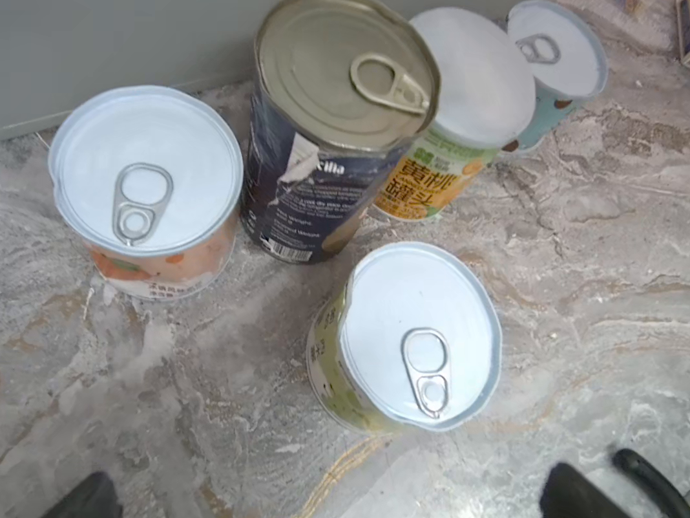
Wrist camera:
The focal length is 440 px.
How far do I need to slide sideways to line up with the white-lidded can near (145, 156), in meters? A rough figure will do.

0.07 left

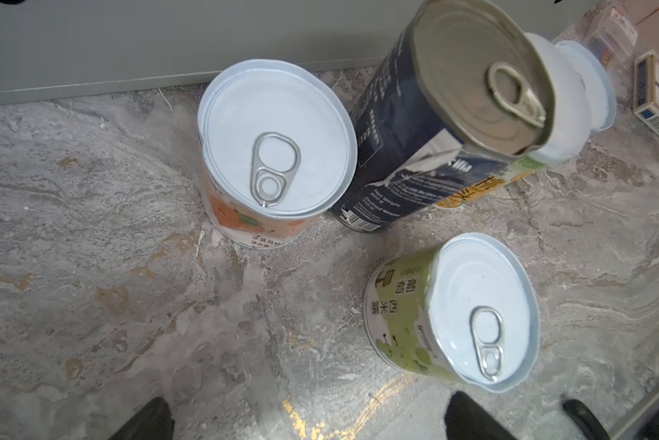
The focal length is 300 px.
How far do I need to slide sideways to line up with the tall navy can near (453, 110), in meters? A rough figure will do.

0.06 right

